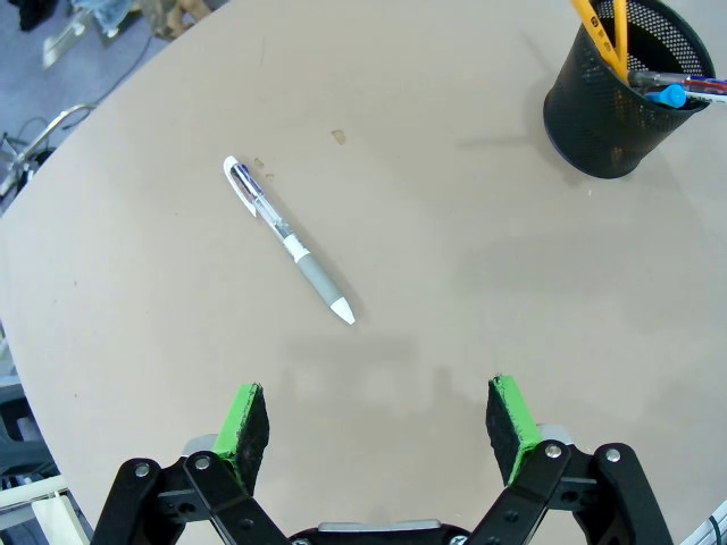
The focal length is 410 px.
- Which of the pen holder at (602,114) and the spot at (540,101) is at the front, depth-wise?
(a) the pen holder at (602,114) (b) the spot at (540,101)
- a
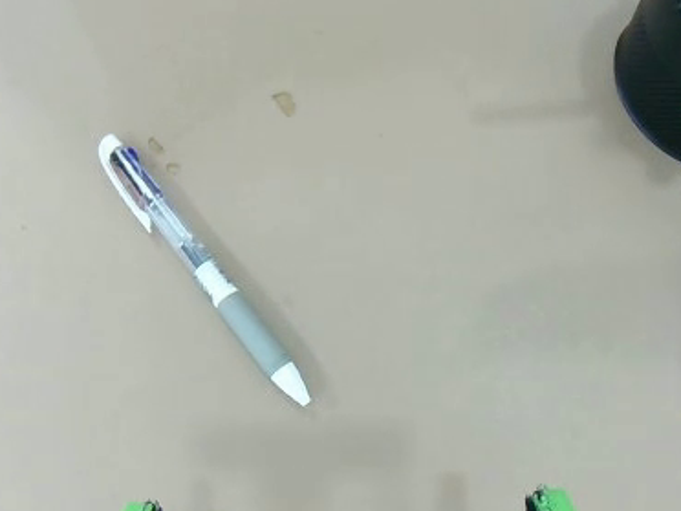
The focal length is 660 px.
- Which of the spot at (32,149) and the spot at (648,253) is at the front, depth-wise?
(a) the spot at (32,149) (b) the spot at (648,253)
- b
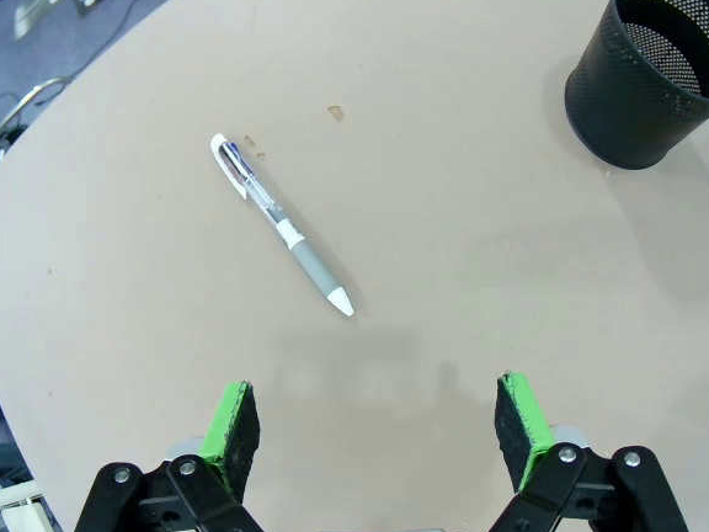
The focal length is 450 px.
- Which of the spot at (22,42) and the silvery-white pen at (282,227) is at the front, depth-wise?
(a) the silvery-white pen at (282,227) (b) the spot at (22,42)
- a
